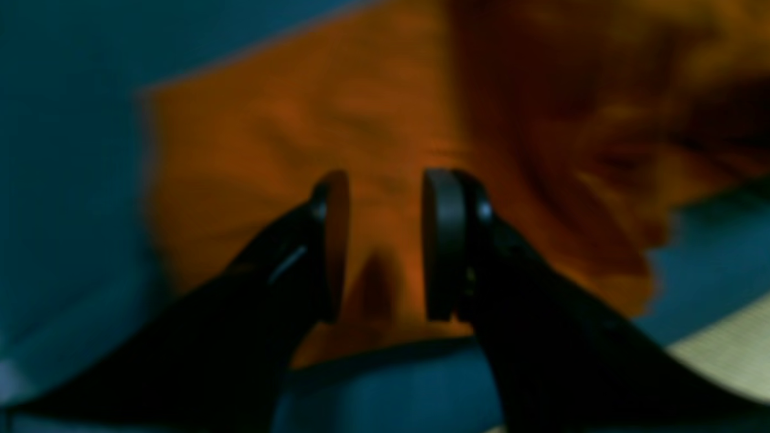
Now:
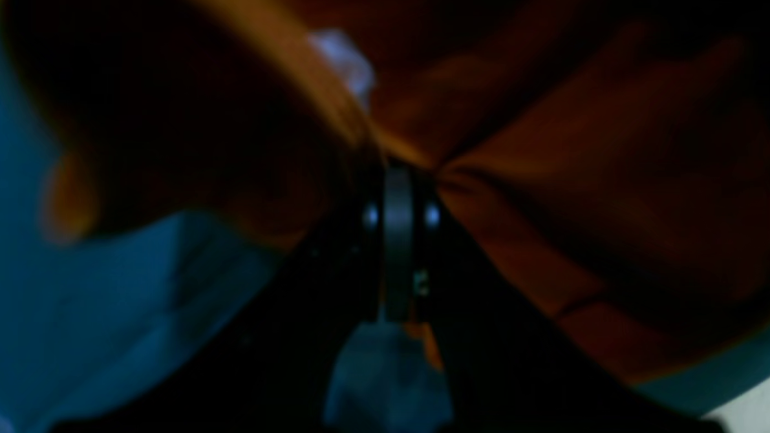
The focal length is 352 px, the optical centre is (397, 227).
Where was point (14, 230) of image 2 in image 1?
[130, 111]
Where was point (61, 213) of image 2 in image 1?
[184, 97]
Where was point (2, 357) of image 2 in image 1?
[62, 238]
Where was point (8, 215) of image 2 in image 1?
[129, 97]
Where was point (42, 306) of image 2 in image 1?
[129, 184]
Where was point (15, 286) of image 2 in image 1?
[108, 164]
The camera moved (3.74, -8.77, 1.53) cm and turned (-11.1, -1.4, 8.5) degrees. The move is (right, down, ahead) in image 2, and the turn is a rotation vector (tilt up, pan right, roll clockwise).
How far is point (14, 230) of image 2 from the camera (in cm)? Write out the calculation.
Same point in image 1: (130, 111)
Lens distortion: too large to triangulate
Depth ≈ 18.5 cm
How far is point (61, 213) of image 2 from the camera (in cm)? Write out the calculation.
Same point in image 1: (184, 97)
Lens distortion: small
Corrected for the turn = (184, 97) rotated by (11.1, 1.4, -8.5) degrees = (155, 52)
Disparity in y = 52 - 213 = -161 px
Pixels from centre = 52 - 227 = -175 px
Depth = (focal length · move down - pixels from centre · move ahead) / disparity = (352 · (-8.77) - (-175) · 1.53) / (-161) = (-3087.04 - (-267.75)) / (-161) = -2819.29 / (-161) = 17.5 cm
